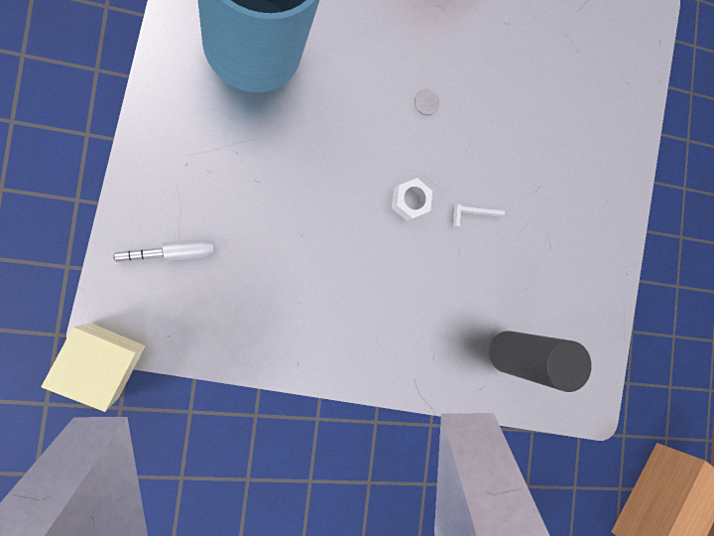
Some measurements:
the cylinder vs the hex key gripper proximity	cylinder
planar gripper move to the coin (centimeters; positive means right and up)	(+7, +5)
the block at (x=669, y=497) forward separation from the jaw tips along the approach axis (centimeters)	24
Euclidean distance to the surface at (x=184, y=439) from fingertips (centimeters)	29
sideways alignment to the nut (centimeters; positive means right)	+6
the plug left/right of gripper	left
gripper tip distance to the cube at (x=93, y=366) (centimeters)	25
